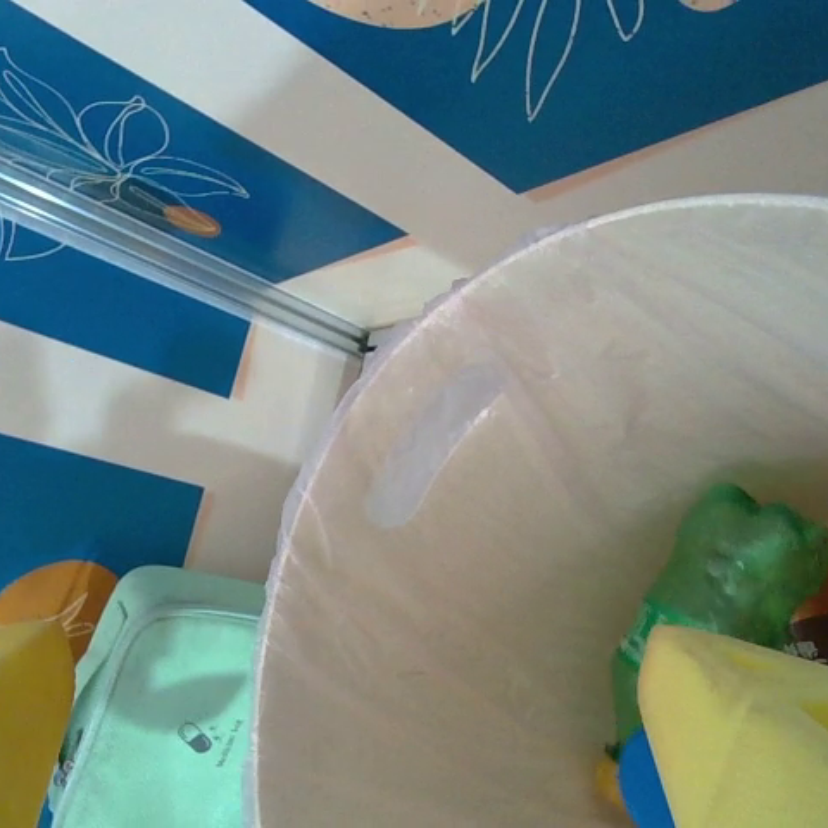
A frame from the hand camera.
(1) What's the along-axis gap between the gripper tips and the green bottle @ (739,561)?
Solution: 179 mm
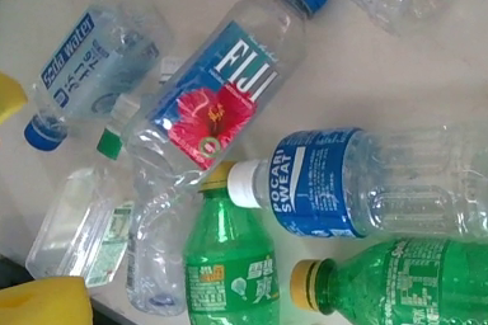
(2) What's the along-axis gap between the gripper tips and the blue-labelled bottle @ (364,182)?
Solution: 146 mm
